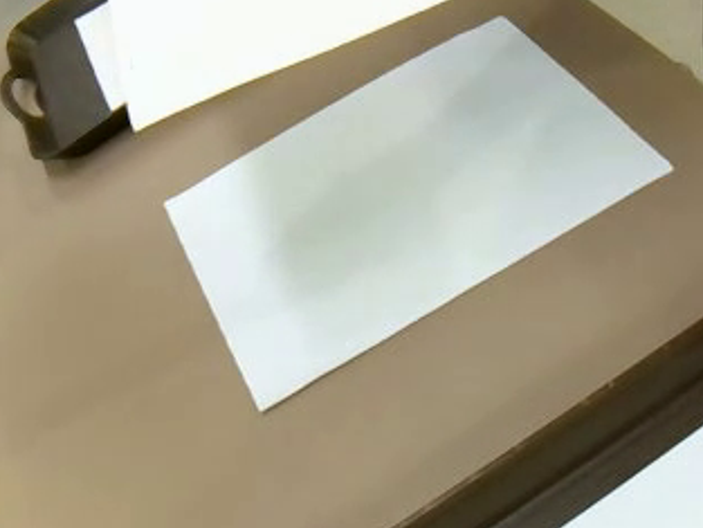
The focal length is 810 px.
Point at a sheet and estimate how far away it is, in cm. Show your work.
Location: (477, 153)
Endpoints: (211, 308), (585, 89)
Size in the image = sqrt((585 - 211)^2 + (308 - 89)^2) = 433 px
Physical size ≈ 29.4 cm
Distance = focal length * physical size / size in the image = 810 * 29.4 / 433 = 55.0 cm
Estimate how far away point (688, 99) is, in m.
0.512
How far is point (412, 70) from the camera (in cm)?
58.0
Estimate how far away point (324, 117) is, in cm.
57.5
